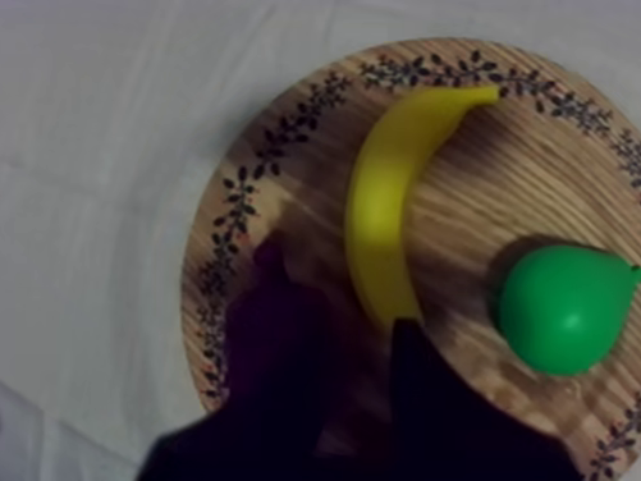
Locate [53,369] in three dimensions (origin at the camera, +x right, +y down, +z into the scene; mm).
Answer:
(-201, 93, 323)

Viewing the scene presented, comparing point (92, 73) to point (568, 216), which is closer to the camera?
point (568, 216)

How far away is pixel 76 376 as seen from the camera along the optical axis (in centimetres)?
31.8

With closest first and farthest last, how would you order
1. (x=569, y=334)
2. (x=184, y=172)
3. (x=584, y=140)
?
(x=569, y=334), (x=584, y=140), (x=184, y=172)

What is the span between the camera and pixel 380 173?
0.803 feet

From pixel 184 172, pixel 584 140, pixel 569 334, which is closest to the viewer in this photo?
pixel 569 334

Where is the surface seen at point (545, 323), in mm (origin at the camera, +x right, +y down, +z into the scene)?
(103, 38, 210)

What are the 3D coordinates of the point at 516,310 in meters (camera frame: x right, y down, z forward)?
(0.091, 0.033, 0.219)

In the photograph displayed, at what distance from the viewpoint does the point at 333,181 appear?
283 millimetres

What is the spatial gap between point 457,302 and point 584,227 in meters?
0.086

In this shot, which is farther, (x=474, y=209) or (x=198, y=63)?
(x=198, y=63)

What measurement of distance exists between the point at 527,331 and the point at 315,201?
0.451 ft

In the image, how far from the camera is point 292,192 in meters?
0.286

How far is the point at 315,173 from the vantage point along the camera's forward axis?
0.931ft

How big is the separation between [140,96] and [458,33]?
0.211 m

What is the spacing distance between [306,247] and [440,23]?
0.158 metres

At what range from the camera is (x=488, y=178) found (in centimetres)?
26.6

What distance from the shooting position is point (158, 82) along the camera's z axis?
0.311m

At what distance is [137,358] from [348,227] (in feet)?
0.559

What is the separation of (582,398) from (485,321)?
0.255 feet

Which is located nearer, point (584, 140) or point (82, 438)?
point (584, 140)

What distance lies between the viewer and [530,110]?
0.844 feet

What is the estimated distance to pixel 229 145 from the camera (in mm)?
299
